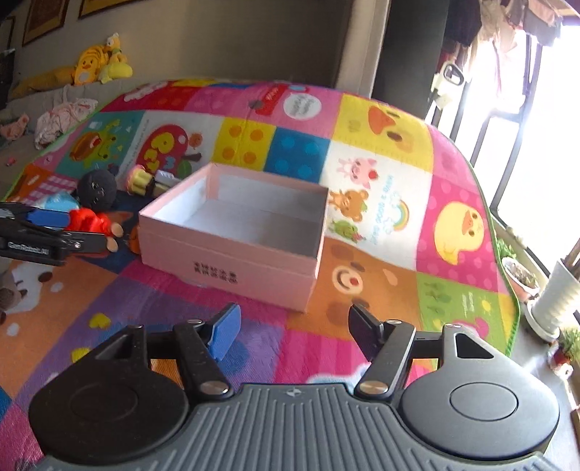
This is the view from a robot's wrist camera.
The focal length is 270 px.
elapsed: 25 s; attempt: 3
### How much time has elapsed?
25 s

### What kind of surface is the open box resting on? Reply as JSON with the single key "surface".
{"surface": "colourful patterned fabric"}

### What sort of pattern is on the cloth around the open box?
Patchwork with dots and cartoon animals

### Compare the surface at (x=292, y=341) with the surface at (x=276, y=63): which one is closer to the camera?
the surface at (x=292, y=341)

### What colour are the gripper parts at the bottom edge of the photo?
The gripper parts are black.

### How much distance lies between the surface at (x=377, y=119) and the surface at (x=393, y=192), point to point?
154mm

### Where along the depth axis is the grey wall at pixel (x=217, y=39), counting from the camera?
1022mm

